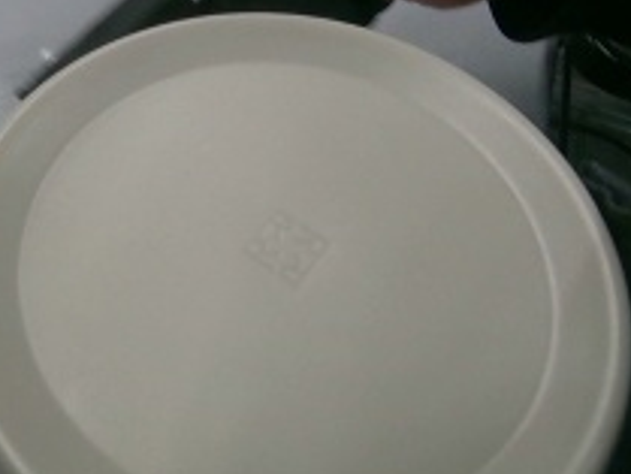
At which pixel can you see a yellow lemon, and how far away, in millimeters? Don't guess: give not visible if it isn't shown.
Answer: not visible
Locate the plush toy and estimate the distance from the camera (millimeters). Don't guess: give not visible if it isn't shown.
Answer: not visible
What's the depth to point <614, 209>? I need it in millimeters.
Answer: 89 millimetres
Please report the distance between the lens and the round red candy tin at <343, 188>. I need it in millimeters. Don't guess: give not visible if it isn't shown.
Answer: not visible
